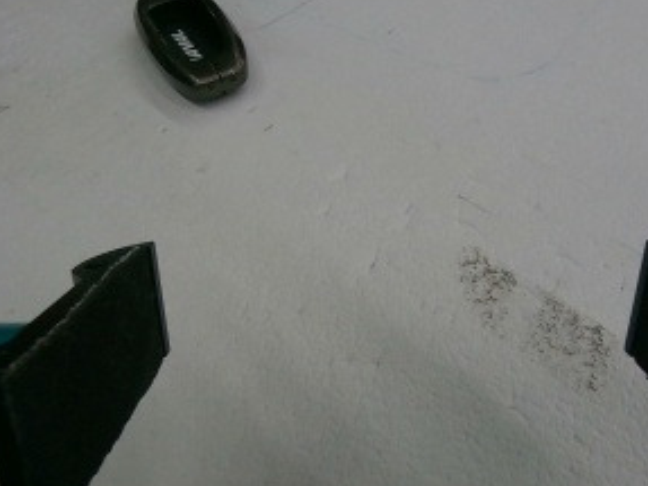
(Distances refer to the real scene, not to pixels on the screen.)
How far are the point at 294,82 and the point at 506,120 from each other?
0.094 meters

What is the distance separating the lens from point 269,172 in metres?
0.189

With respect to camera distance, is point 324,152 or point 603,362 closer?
point 603,362

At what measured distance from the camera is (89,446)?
7.0cm

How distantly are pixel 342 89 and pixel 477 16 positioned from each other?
87mm

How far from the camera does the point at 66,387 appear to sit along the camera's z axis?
6.6 centimetres

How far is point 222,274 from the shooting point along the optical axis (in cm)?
16.3

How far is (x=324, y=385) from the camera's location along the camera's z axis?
0.454ft

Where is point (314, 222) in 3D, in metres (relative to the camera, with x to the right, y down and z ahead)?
(-0.003, -0.007, 0.173)

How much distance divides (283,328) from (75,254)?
0.080 metres

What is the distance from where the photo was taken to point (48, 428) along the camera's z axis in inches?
2.46

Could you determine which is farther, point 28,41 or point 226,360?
point 28,41

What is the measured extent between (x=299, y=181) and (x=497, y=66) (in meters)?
0.109

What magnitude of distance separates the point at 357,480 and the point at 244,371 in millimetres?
43

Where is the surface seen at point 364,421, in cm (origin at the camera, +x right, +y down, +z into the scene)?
(1.1, 4.8, 13.1)

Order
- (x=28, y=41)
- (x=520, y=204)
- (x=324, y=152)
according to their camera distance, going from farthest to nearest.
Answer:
(x=28, y=41), (x=324, y=152), (x=520, y=204)

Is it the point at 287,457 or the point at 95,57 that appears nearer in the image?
the point at 287,457

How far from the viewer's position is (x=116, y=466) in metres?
0.130

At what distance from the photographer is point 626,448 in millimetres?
121

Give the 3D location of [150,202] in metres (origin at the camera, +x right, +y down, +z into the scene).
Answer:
(-0.064, -0.015, 0.184)

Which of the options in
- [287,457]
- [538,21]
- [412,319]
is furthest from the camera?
[538,21]

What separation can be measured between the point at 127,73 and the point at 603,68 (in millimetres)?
218

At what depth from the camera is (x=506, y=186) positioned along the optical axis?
0.175m
